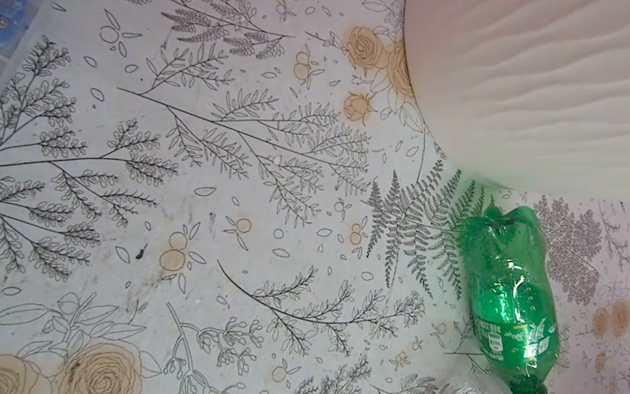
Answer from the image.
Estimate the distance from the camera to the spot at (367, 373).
About 12.7 inches.
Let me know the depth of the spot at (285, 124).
About 11.5 inches.
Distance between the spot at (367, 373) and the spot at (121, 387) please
About 6.0 inches.
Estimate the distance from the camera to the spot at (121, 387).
About 10.1 inches.
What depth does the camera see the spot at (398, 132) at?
About 13.0 inches.
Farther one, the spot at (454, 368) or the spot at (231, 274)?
The spot at (454, 368).
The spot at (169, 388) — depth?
About 10.5 inches.
